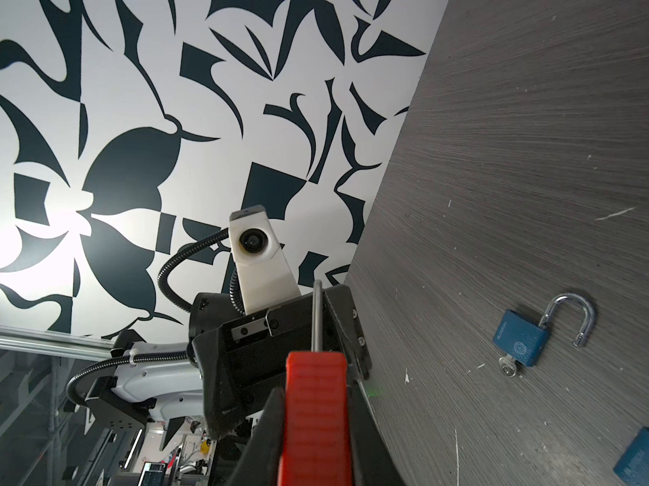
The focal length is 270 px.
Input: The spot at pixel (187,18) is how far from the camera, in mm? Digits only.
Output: 517
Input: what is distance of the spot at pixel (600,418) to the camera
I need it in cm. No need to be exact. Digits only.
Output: 20
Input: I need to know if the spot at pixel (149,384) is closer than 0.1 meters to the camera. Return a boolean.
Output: false
